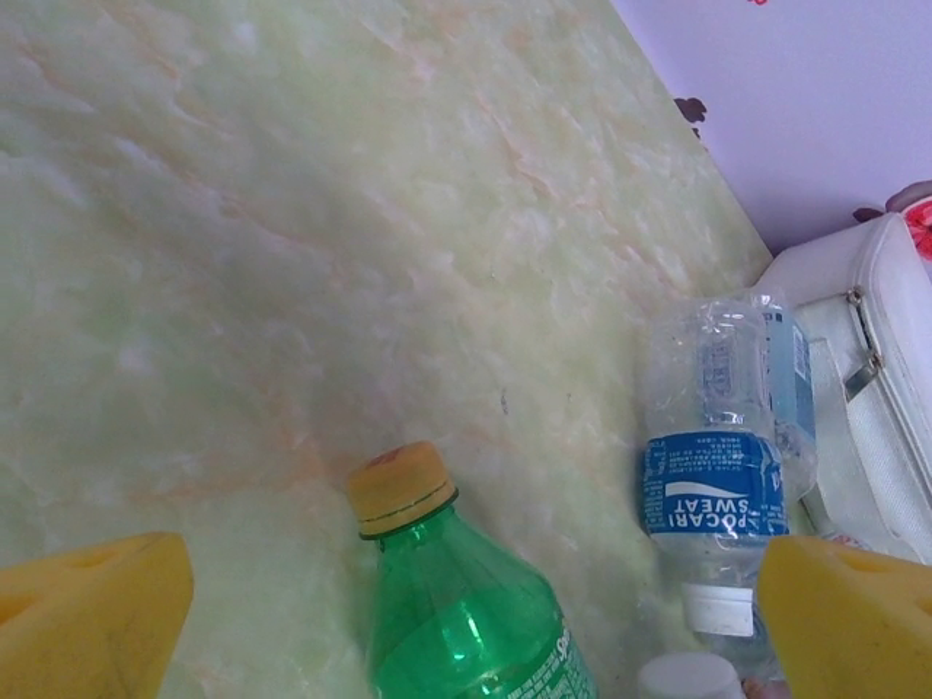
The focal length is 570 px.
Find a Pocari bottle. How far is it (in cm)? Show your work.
Location: (714, 479)
Edge pixels: (643, 498), (781, 484)
Size in the image = sqrt((781 - 643)^2 + (498 - 484)^2) = 139 px
Real size: about 6.3 cm
Distance from the camera = focal length * real size / size in the image = 570 * 6.3 / 139 = 25.8 cm
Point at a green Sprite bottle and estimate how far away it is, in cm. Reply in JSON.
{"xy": [471, 625], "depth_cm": 15.1}
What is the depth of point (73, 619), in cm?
6.6
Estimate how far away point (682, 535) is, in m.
0.263
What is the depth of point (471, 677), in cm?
14.6
